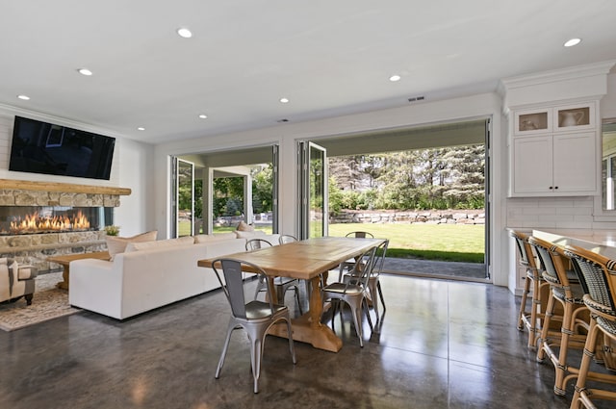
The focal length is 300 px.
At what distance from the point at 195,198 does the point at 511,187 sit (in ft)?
29.1

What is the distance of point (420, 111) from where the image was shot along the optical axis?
16.3 feet

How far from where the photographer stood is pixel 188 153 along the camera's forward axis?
24.8 feet

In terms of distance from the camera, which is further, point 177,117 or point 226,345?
point 177,117

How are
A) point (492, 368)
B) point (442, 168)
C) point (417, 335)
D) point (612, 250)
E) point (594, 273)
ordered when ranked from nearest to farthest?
point (594, 273) < point (612, 250) < point (492, 368) < point (417, 335) < point (442, 168)

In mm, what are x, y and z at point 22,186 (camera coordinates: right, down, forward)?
(-5042, -323, 5246)

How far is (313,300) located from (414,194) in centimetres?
958

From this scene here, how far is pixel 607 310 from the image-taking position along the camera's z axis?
1405mm

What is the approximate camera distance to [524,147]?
13.2 feet

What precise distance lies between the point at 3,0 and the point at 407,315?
4771mm

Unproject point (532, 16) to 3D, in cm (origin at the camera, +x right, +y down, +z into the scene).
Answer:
(204, -170, 270)

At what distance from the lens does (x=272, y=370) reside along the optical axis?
221 centimetres

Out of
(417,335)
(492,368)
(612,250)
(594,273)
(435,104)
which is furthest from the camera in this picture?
(435,104)

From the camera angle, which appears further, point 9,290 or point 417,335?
point 9,290

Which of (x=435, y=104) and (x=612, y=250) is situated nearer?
(x=612, y=250)

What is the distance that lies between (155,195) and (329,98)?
5659mm

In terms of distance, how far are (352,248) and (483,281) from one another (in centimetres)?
288

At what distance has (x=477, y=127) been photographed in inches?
243

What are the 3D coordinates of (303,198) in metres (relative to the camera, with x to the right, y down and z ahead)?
(-0.09, -0.12, 6.18)

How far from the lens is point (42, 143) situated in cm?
555

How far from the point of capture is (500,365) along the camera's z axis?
2256 millimetres

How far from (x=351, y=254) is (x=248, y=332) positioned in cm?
119

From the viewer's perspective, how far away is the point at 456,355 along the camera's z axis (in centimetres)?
241
